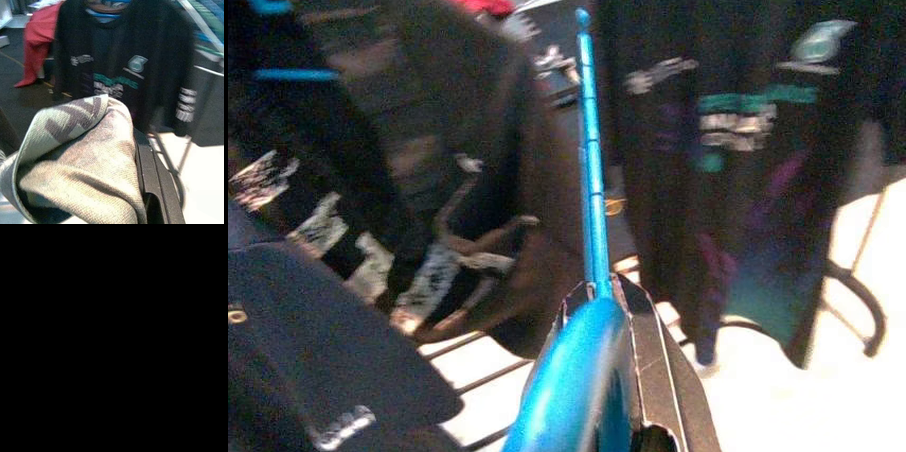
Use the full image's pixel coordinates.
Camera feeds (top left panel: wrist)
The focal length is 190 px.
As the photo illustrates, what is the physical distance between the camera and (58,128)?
0.231ft

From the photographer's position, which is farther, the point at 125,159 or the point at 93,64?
the point at 93,64

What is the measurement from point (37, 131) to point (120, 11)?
46.7 centimetres

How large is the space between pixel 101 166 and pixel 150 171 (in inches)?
0.82

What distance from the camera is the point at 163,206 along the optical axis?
0.065 metres

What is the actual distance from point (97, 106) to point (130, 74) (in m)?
0.449

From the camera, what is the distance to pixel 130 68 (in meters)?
0.508

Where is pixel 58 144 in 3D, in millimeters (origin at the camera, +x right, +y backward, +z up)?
(-21, -73, -13)

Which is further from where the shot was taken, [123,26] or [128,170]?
[123,26]

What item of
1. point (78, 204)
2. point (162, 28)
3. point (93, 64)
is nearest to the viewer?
point (78, 204)

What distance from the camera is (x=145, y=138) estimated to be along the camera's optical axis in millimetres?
95

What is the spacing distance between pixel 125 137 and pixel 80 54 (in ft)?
1.732

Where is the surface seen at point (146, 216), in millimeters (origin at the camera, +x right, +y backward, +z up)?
(12, -64, -35)

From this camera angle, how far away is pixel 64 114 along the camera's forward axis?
2.91 inches

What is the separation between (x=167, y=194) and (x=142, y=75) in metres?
0.452

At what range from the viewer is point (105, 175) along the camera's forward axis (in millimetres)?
64

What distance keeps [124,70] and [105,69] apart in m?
0.060

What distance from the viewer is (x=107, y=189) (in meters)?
0.062

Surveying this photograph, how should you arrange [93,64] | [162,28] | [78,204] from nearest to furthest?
[78,204] → [162,28] → [93,64]

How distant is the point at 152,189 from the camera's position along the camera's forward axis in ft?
0.228

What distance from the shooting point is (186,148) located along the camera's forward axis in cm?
72.1

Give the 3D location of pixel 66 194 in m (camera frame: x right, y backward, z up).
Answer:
(-0.015, -0.060, -0.027)

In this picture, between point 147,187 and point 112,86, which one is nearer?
point 147,187
